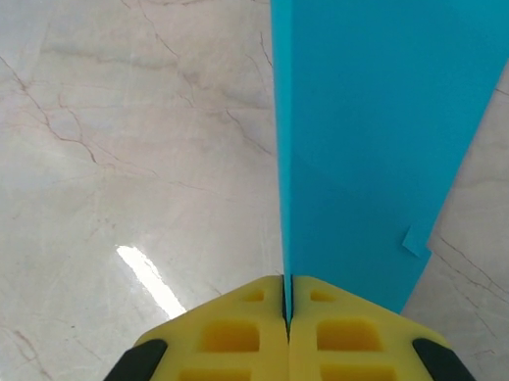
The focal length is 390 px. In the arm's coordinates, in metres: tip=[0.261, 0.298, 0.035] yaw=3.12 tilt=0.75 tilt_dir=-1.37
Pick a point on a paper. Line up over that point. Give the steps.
Paper: at (385, 93)
Going straight down, the gripper lands at: (305, 289)
Gap right in the image ~ 0.028 m
Gap up in the image ~ 0.060 m
Image right, in the arm's axes = (cos(yaw), sin(yaw)) = (cos(3.12), sin(3.12)) = (-1.000, 0.022)
Image up, in the arm's axes = (-sin(yaw), cos(yaw)) = (-0.022, -1.000)
Move = gap right * image right + gap up * image up = 0.028 * (-1.000, 0.022) + 0.060 * (-0.022, -1.000) = (-0.029, -0.059) m
Goal = tip + move = (0.261, 0.298) + (-0.029, -0.059) = (0.232, 0.239) m
Length of the move = sqrt((-0.029)**2 + (-0.059)**2) = 0.066 m
Lined up before the move (within 0.02 m)? 0.066 >= 0.02, so no
